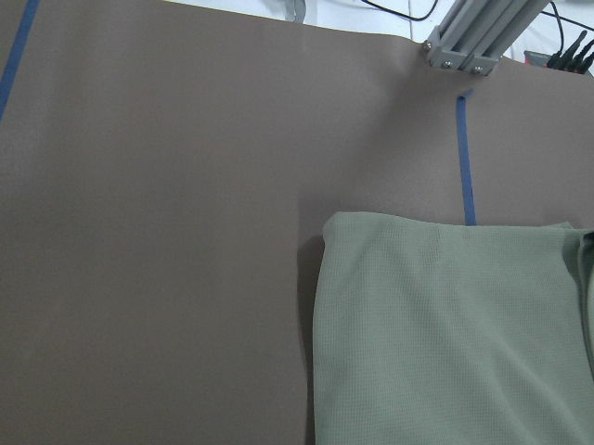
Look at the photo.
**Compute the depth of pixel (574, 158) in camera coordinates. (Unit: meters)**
0.431

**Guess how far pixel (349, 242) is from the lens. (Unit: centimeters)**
33.7

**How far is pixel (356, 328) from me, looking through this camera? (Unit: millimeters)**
327

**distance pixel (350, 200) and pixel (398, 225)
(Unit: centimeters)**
4.7

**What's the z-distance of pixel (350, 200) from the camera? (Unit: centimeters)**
37.1

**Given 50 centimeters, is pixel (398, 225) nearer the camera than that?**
Yes.

